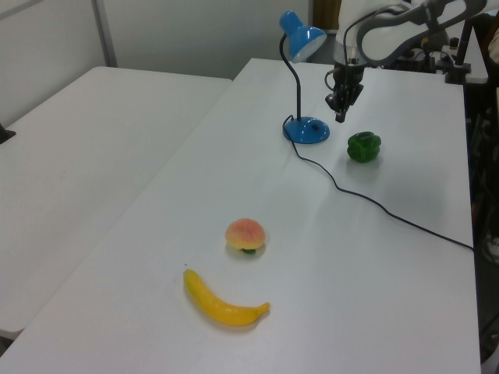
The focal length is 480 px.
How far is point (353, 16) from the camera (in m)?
1.059
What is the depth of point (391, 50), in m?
0.976
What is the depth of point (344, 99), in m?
1.217
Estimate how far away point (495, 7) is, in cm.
89.7
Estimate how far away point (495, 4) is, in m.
0.888
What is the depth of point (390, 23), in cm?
95.7
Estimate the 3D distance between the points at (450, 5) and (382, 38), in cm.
13.6
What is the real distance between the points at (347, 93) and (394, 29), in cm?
26.3
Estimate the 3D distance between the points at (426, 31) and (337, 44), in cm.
24.1
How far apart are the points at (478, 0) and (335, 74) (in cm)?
37.3
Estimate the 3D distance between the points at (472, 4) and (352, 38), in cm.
27.4
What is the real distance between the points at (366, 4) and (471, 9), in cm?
23.0
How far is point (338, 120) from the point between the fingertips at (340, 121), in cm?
1.9
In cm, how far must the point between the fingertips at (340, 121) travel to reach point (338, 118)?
2.3
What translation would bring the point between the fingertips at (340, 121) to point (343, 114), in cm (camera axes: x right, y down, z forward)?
0.3, -1.5, -2.8
